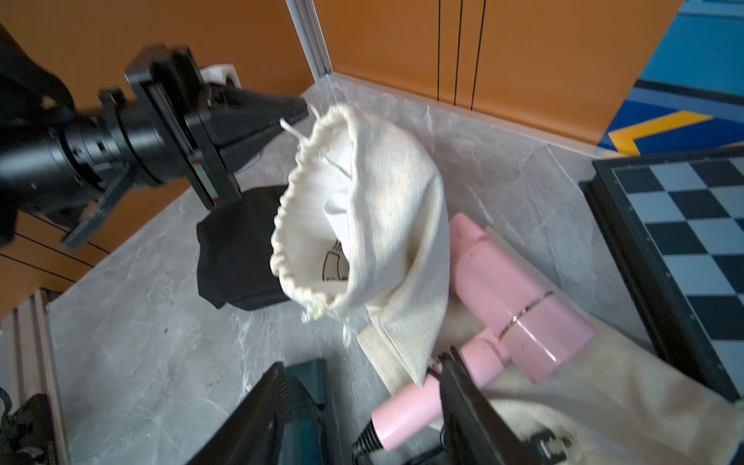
Relative move from jaws to the cream drawstring bag at pixel [386, 193]? I need it in m.

right 0.013 / up 0.030 / forward 0.098

How big is the sideways gap from the hand to the pale pink hair dryer at pixel [512, 297], and which way? I need it in m.

right 0.128

how far in front of the tool tip is the pale pink hair dryer at pixel [512, 297], along the approach
I need it in m. Leave out the unit.

0.116

